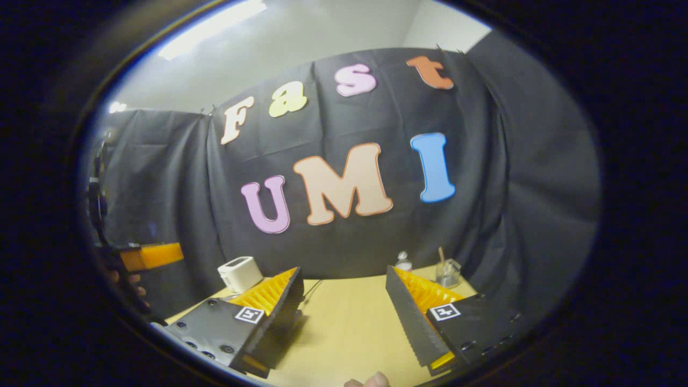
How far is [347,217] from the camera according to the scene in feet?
2.380

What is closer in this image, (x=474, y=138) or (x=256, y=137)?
(x=474, y=138)

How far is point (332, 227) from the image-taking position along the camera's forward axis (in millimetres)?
739

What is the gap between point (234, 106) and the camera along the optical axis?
2.737 feet

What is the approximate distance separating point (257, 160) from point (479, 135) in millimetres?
1116

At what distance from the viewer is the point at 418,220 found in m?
0.682

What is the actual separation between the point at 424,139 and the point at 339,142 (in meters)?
0.370

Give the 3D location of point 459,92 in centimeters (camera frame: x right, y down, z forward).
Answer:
(60.4, -62.8, 59.0)

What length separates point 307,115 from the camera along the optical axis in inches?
28.30

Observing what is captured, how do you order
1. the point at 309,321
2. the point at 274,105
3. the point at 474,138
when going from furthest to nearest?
the point at 274,105, the point at 474,138, the point at 309,321

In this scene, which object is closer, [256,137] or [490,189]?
[490,189]

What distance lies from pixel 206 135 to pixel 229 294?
1.198m

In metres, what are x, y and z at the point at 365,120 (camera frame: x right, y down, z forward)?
(0.088, -0.382, 0.681)

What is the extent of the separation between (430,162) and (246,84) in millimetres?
1418

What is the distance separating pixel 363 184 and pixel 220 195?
83.2cm

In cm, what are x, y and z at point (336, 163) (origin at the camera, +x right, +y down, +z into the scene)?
(-3.5, -16.4, 71.3)

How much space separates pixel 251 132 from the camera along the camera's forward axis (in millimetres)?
783

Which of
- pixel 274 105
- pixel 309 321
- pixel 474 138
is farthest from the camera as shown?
pixel 274 105

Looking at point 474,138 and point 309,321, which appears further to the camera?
point 474,138

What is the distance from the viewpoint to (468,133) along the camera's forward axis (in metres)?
0.607

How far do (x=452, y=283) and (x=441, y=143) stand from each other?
648 mm

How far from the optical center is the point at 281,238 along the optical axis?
30.69 inches

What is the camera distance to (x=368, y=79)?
2.198 feet
